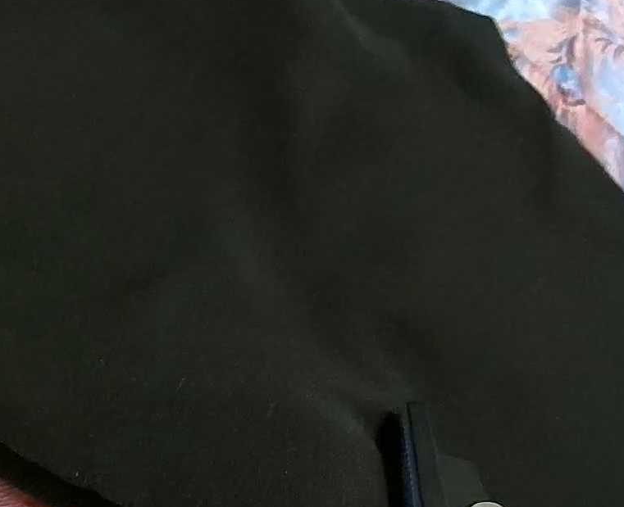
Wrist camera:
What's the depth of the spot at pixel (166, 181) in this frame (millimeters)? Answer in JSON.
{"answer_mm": 132}
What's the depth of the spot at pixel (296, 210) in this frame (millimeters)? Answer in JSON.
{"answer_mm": 145}
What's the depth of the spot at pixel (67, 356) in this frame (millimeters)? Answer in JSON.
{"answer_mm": 100}
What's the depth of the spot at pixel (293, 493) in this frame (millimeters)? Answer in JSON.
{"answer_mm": 79}
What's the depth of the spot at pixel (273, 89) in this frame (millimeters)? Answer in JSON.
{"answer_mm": 153}
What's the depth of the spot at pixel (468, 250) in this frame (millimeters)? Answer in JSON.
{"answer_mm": 165}
